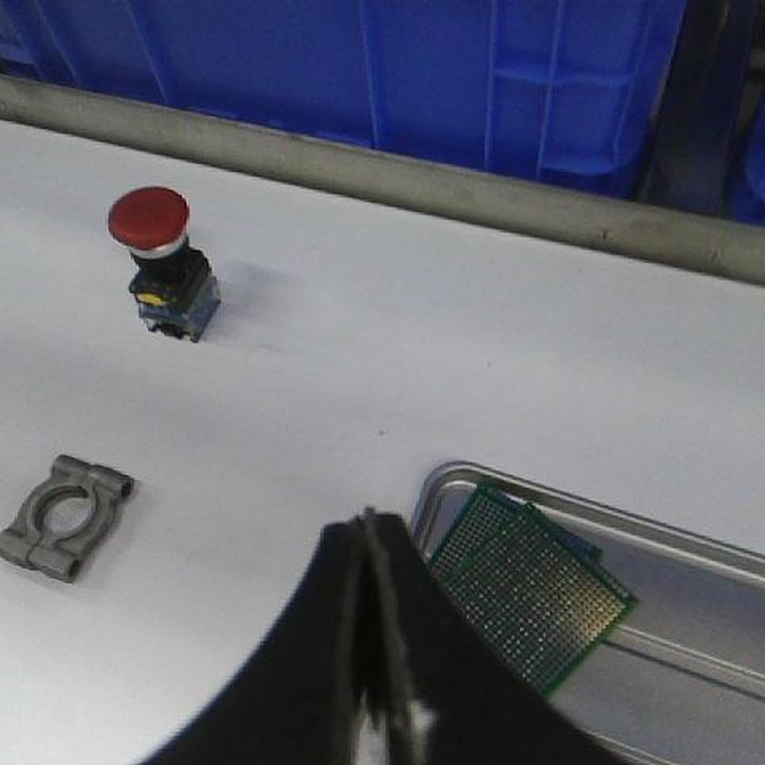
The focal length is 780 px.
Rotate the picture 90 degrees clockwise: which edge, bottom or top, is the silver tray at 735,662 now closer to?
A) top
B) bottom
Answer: B) bottom
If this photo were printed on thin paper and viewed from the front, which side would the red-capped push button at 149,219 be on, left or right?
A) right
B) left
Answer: B) left
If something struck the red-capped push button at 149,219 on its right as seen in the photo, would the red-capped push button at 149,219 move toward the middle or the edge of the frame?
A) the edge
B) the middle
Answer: A) the edge
